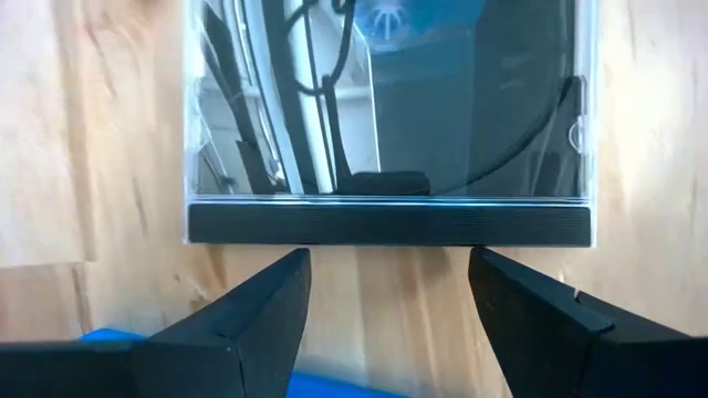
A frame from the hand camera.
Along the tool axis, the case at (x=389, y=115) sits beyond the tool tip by 18 millimeters.
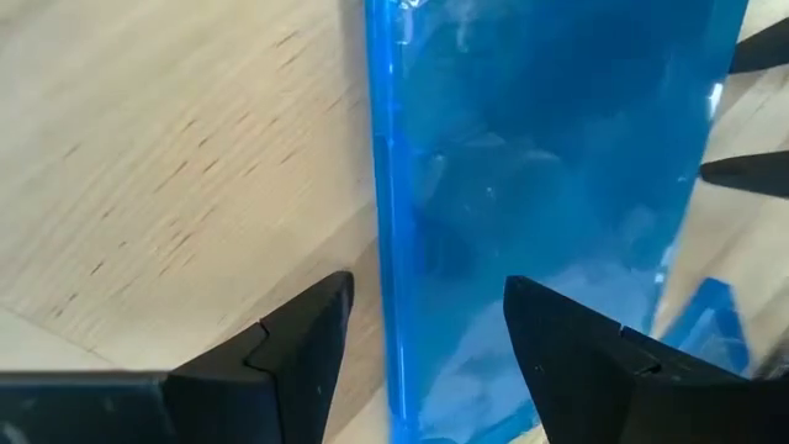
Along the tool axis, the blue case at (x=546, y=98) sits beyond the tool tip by 33 millimeters.
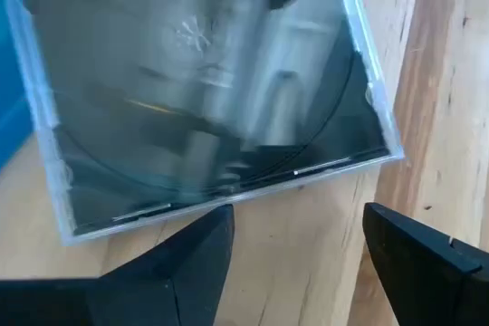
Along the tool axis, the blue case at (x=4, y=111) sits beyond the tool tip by 24 millimeters.
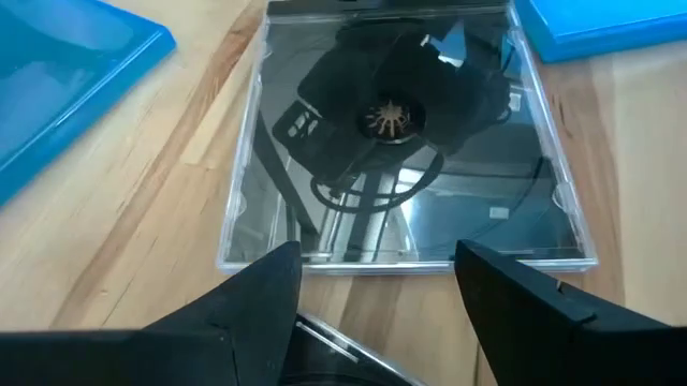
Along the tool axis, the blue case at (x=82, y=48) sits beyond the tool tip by 97 millimeters.
